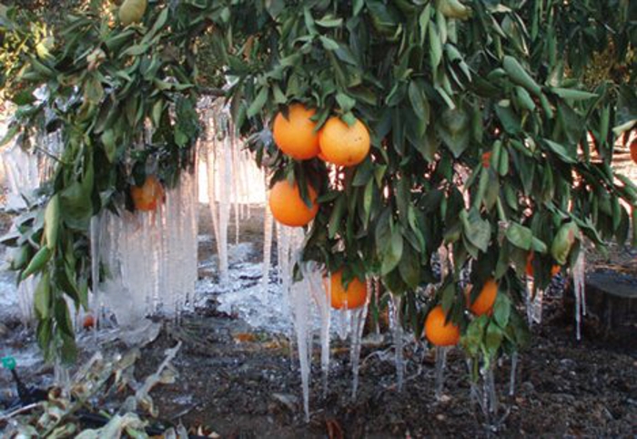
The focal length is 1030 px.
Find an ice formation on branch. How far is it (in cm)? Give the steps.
Location: (149, 258)
Endpoints: (118, 323), (191, 172)
Apparent span = sqrt((191 - 118)**2 + (323 - 172)**2) = 168 px
Actual span ~ 32.3 cm
Depth = focal length * actual span / apparent span = 1030 * 32.3 / 168 = 198.0 cm
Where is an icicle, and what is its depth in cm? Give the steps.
Location: (225, 209)
Endpoints: (223, 281), (227, 137)
Apparent span = sqrt((227 - 223)**2 + (281 - 137)**2) = 144 px
Actual span ~ 28.9 cm
Depth = focal length * actual span / apparent span = 1030 * 28.9 / 144 = 206.7 cm
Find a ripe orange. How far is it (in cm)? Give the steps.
Location: (297, 133)
Endpoints: (289, 106), (304, 159)
Apparent span = sqrt((304 - 289)**2 + (159 - 106)**2) = 55 px
Actual span ~ 7.1 cm
Depth = focal length * actual span / apparent span = 1030 * 7.1 / 55 = 133.0 cm
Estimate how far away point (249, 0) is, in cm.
139.7
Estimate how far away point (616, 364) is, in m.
2.229
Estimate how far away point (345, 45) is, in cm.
130.3
